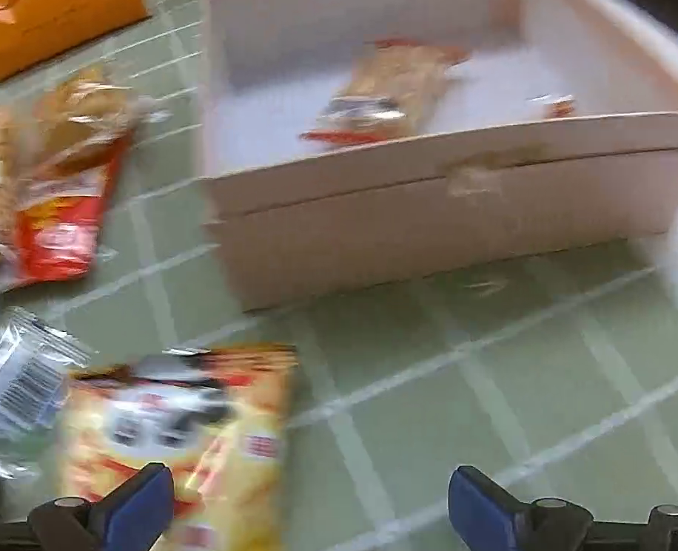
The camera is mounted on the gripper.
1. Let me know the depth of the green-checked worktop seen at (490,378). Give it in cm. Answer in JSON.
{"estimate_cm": 18.5}
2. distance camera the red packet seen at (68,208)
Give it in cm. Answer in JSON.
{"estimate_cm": 25.3}
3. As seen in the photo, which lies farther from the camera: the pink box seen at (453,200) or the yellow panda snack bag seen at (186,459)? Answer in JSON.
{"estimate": "pink box"}
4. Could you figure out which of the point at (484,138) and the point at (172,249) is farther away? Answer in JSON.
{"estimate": "point at (172,249)"}
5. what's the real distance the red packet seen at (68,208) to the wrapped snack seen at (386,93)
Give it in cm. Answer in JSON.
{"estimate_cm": 16.7}
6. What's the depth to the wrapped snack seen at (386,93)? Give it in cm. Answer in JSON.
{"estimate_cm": 25.9}
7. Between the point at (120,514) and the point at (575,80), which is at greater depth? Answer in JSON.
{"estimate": "point at (575,80)"}
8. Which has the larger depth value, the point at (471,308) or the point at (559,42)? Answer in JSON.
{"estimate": "point at (559,42)"}
